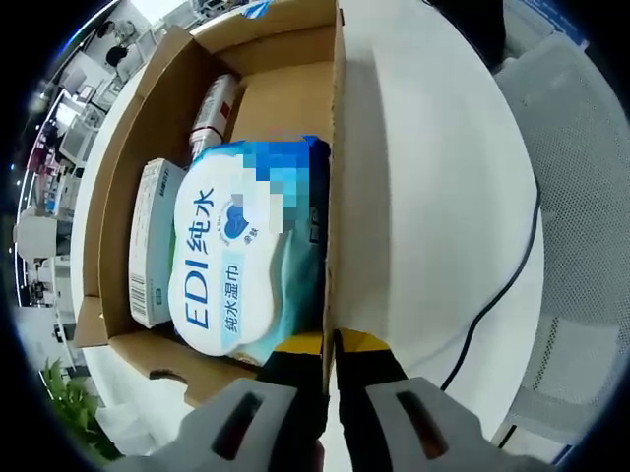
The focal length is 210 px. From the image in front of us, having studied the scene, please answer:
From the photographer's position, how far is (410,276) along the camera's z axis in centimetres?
13.3

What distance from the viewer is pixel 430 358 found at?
123mm

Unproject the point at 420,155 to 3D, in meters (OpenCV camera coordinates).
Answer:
(0.072, -0.065, 0.141)

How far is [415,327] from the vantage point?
0.420 ft

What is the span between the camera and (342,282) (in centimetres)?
14.0

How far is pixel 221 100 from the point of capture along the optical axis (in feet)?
0.48

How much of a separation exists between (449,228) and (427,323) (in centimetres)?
6.9

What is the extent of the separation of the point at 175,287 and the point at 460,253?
185 millimetres

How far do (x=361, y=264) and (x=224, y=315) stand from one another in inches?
3.60

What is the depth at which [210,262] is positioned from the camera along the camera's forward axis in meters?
0.09

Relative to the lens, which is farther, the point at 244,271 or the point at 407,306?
the point at 407,306

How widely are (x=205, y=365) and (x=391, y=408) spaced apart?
0.10 m

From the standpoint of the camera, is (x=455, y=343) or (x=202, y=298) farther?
(x=455, y=343)

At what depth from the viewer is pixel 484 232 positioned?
12.6 cm

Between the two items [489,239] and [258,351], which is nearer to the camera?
[258,351]

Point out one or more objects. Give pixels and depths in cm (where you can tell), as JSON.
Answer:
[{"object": "slim bottle", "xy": [212, 109], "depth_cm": 14.1}, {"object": "grey mesh chair", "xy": [592, 197]}, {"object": "black cable", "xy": [505, 289]}, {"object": "open cardboard shoe box", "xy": [128, 167]}, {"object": "white carton", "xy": [153, 241], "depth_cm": 10.0}]

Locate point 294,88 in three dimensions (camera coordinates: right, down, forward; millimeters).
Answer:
(-31, -148, 163)

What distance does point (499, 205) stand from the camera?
0.13m
